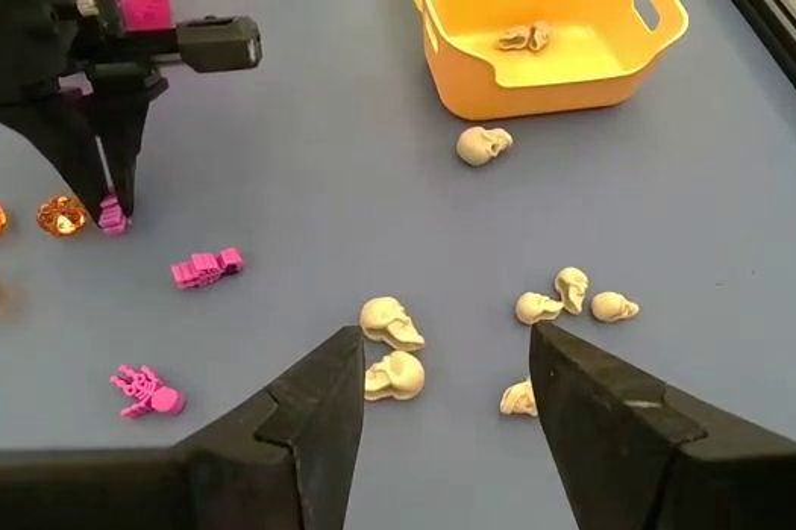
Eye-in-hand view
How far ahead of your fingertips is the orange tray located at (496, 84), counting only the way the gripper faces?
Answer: Around 20.9 cm forward.
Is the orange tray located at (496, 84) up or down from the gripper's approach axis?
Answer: It's up.
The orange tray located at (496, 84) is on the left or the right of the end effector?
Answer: For the orange tray located at (496, 84), it's right.
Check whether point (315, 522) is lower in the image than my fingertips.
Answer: Yes.
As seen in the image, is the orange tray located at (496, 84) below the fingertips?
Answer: No.
